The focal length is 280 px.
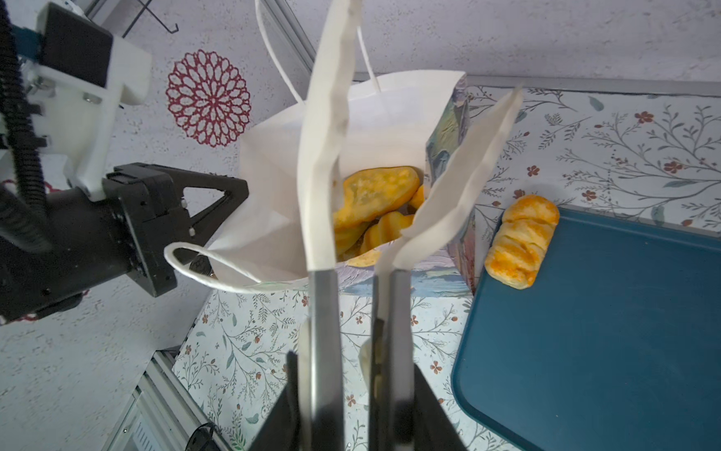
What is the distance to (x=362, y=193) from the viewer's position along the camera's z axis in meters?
0.312

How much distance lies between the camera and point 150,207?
0.514ft

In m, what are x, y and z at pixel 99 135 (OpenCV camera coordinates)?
(-0.149, -0.048, 0.155)

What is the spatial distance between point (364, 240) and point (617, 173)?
344 millimetres

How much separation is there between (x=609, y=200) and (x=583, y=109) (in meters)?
0.142

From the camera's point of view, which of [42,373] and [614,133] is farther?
[42,373]

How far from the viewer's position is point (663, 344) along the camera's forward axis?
0.287 m

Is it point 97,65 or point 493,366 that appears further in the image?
point 493,366

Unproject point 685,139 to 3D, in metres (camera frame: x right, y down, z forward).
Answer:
(0.408, -0.100, 0.345)

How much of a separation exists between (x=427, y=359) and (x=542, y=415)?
0.440 ft

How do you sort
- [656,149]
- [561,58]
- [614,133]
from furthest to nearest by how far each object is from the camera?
1. [561,58]
2. [614,133]
3. [656,149]

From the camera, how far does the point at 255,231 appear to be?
0.861 feet

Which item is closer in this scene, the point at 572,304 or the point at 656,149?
the point at 572,304

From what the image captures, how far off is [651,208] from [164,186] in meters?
0.501

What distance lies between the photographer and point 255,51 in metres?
0.602

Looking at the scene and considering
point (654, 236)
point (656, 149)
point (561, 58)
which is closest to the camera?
point (654, 236)

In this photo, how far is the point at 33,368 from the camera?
1.484ft

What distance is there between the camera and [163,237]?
16.3cm

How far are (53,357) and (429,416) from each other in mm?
690

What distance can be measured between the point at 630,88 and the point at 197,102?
0.730m

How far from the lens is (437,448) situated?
0.062 meters

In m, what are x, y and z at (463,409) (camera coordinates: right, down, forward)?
(0.122, 0.206, 0.334)

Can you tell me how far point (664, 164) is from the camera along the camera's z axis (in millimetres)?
346
